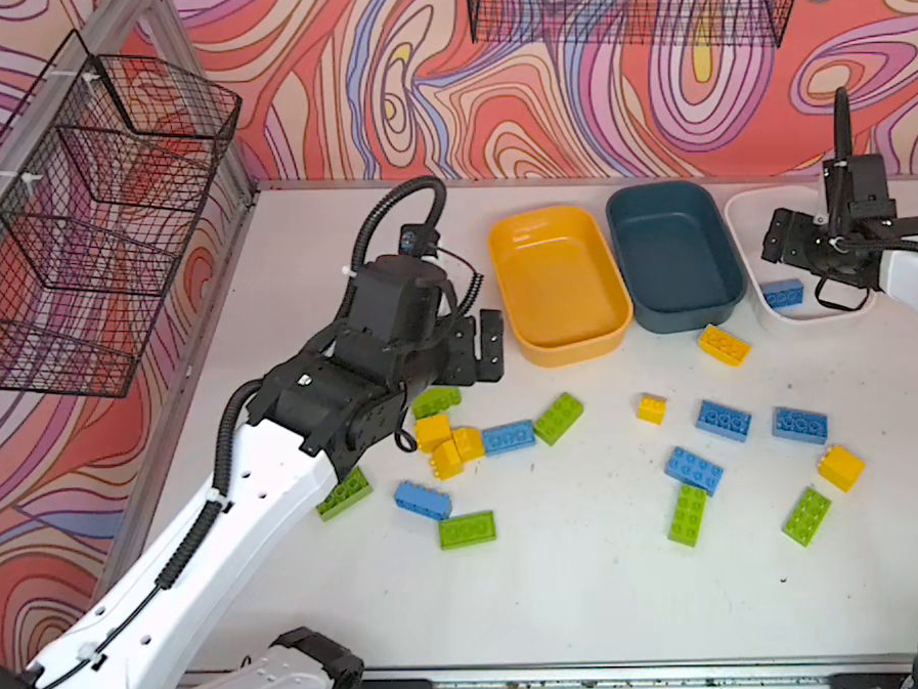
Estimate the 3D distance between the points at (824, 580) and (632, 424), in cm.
28.2
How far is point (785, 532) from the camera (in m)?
0.871
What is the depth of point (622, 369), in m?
1.019
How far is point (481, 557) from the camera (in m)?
0.871
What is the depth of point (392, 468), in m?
0.921
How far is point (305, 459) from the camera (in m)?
0.484
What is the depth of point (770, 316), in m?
0.999
